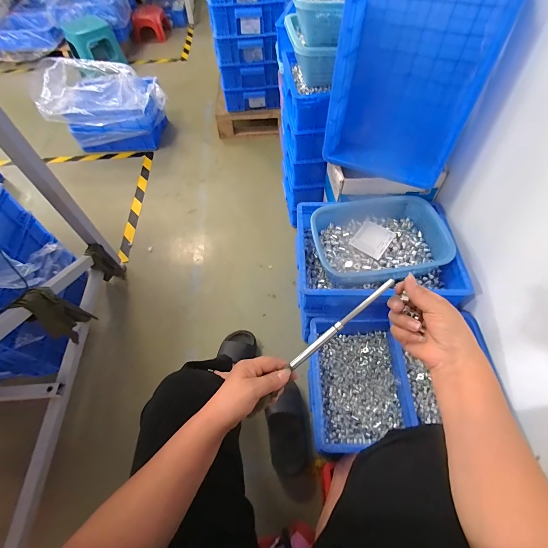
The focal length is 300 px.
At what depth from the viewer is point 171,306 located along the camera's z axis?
1.010 metres

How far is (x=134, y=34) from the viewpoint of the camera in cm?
209.4

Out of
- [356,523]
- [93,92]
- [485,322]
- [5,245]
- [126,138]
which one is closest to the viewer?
[356,523]

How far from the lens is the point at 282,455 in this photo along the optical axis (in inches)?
29.73

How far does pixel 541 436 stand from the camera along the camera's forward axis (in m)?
0.583

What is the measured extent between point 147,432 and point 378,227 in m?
0.726

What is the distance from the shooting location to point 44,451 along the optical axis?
70.3 centimetres

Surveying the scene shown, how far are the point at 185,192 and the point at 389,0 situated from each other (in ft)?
3.171

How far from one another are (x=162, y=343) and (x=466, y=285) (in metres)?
0.867

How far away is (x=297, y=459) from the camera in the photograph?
74.9 centimetres

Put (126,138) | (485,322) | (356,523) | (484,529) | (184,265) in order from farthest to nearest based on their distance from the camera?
(126,138) > (184,265) > (485,322) > (356,523) > (484,529)

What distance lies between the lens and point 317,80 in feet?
2.732

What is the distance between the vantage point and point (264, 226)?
1305 mm

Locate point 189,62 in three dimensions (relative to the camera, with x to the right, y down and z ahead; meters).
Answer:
(-0.624, -1.554, 2.202)

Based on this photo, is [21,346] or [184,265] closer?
[21,346]

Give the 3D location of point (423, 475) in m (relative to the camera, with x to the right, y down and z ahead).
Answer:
(0.186, 0.251, 0.374)

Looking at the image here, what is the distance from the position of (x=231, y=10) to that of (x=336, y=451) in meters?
1.543

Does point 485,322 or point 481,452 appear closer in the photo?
point 481,452

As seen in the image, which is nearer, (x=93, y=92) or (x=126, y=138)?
(x=93, y=92)

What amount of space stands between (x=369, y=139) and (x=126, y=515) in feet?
3.086

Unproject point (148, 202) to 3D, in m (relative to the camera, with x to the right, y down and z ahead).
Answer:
(-0.566, -0.323, 1.347)

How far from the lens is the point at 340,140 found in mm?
886

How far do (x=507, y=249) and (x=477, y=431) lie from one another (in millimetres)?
507
